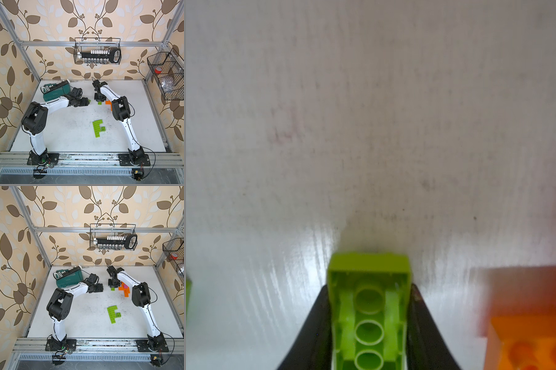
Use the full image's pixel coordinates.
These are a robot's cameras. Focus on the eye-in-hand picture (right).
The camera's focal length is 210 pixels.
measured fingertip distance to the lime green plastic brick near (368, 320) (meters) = 0.013
